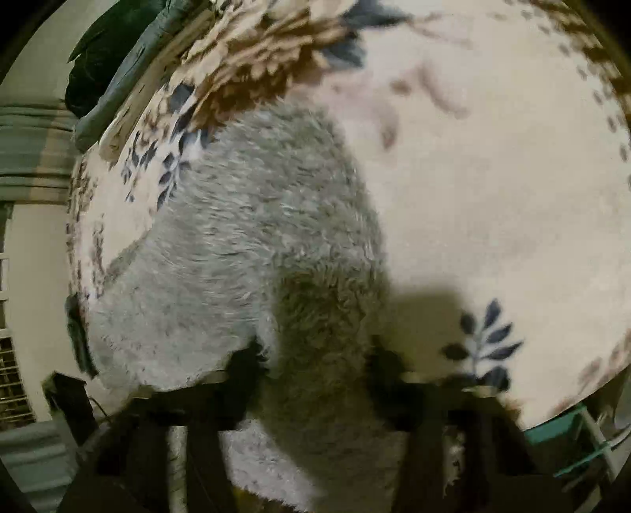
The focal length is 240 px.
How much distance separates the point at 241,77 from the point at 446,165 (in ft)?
0.667

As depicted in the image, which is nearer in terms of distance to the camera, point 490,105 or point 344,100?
point 490,105

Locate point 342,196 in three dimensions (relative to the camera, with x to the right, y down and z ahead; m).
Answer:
(0.014, -0.038, 0.124)

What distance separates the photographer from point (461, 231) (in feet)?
0.389

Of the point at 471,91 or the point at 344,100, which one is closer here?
the point at 471,91

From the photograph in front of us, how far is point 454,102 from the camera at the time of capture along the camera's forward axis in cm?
10.4

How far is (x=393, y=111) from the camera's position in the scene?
0.403 ft

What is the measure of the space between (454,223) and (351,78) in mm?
120

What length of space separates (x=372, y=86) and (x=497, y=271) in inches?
5.59

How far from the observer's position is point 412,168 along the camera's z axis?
12.5cm

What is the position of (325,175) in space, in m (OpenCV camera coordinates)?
(0.005, -0.051, 0.125)

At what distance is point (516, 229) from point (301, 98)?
0.170 metres

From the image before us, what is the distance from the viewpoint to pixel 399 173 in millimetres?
128

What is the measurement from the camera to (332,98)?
0.138 metres

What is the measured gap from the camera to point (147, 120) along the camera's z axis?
10.96 inches

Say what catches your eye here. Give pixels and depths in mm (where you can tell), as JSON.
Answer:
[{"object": "cream bedspread", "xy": [493, 197], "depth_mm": 107}, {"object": "pants", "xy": [245, 245]}]

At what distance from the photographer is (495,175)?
10.4cm
